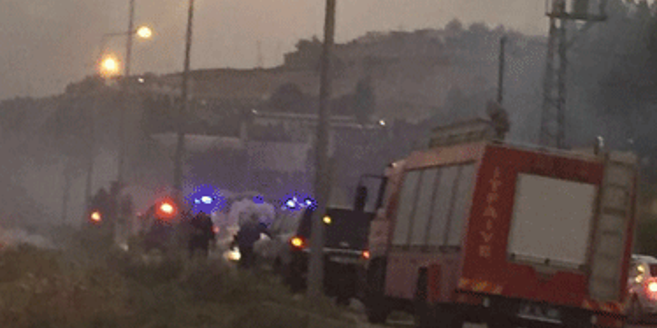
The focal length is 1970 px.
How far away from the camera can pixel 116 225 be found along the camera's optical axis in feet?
231

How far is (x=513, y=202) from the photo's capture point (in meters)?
25.6

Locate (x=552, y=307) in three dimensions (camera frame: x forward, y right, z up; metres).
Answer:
(25.70, 2.93, -1.88)

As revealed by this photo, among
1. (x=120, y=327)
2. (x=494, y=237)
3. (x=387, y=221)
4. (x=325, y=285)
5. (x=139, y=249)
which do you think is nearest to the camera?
(x=120, y=327)

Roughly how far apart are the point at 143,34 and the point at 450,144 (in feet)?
126

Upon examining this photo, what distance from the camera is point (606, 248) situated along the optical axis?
84.7 feet

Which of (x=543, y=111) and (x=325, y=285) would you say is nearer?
(x=325, y=285)

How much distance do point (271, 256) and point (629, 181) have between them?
1691 cm

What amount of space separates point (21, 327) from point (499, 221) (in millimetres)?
7629

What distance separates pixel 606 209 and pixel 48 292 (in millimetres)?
7672

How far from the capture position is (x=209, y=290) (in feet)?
104

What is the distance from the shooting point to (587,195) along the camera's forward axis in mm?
25940

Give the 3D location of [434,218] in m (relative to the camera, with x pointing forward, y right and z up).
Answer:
(27.42, 1.48, -0.76)

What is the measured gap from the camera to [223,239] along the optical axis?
62744 mm

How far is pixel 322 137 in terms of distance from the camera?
32658 millimetres

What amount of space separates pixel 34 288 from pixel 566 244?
7257mm

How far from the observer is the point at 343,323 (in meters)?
25.4

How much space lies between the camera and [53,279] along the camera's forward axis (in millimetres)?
23777

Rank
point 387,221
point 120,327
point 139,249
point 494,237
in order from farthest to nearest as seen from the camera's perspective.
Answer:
1. point 139,249
2. point 387,221
3. point 494,237
4. point 120,327

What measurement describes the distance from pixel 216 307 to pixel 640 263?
1520cm

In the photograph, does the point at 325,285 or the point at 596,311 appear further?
the point at 325,285

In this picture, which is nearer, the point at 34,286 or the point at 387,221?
the point at 34,286

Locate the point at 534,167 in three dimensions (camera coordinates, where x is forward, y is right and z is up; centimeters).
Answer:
(2564, 269, -5)
